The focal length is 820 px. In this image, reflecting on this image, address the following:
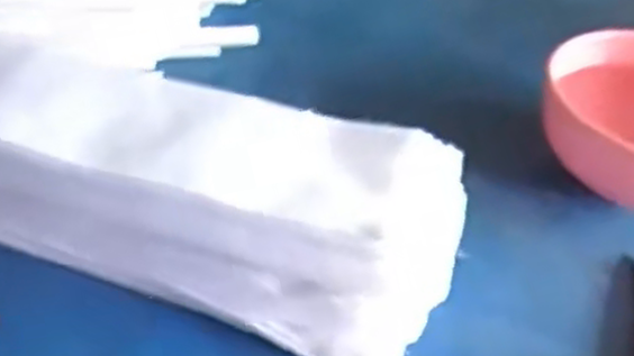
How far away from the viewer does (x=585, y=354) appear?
51.5cm

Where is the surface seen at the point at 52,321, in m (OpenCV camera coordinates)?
(-0.157, 0.086, 0.476)

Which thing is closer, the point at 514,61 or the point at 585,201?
the point at 585,201

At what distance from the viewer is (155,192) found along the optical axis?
1.453 ft

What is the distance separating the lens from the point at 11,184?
46.8cm

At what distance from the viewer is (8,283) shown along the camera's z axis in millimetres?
492

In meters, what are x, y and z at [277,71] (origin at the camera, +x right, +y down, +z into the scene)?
(-0.035, -0.092, 0.701)

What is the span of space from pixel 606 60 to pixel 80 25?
0.410 metres

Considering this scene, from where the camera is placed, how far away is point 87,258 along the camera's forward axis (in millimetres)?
503

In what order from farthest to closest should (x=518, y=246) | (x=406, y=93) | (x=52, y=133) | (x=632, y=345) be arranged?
(x=406, y=93) → (x=518, y=246) → (x=632, y=345) → (x=52, y=133)

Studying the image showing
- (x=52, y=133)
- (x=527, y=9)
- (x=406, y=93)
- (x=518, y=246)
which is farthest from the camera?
(x=527, y=9)

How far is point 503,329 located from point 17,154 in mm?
308

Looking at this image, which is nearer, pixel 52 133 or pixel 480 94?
pixel 52 133

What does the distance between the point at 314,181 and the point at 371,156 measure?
0.038m

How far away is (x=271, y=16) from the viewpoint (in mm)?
736

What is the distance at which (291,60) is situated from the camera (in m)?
0.708

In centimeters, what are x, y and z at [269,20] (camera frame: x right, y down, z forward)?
(-4.3, -14.0, 72.6)

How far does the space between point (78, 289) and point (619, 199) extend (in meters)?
0.373

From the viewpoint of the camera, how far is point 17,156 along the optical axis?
448 mm

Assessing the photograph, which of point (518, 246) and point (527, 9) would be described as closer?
point (518, 246)

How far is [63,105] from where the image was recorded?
47.3cm

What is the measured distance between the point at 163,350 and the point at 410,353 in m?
0.144

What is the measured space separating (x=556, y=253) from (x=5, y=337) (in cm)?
36.0
